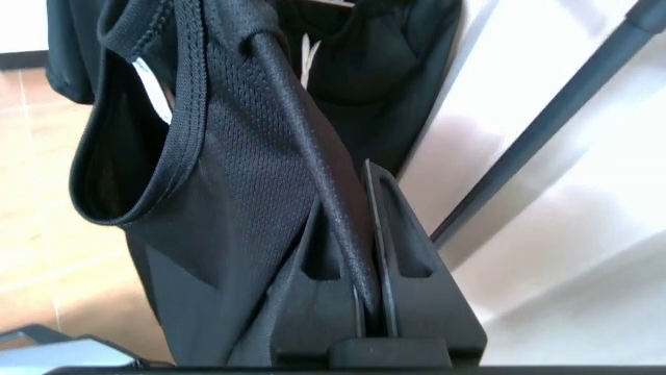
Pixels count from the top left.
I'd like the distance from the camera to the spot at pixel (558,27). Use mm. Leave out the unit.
378
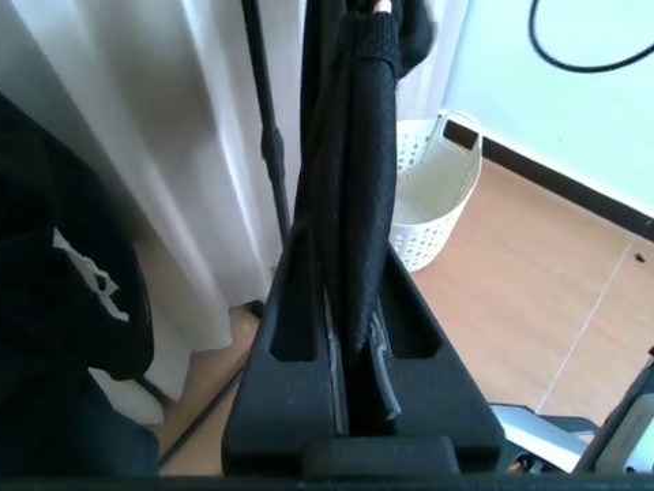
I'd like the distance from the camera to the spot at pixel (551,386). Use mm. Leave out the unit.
1256
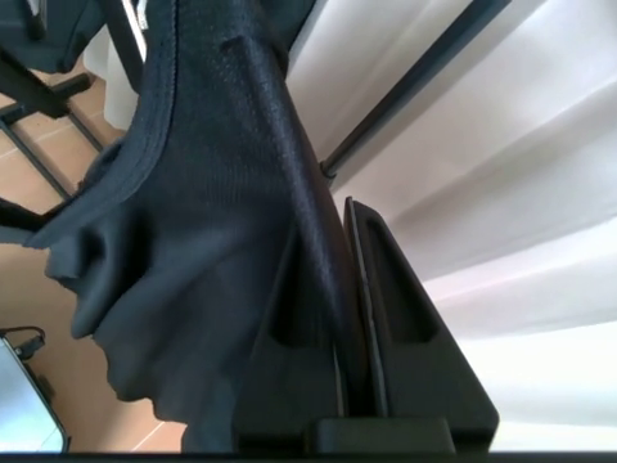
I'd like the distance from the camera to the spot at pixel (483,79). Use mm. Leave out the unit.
470
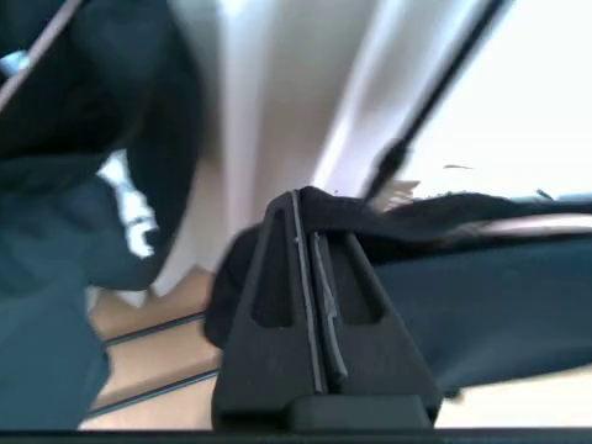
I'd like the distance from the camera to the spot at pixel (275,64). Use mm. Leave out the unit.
592
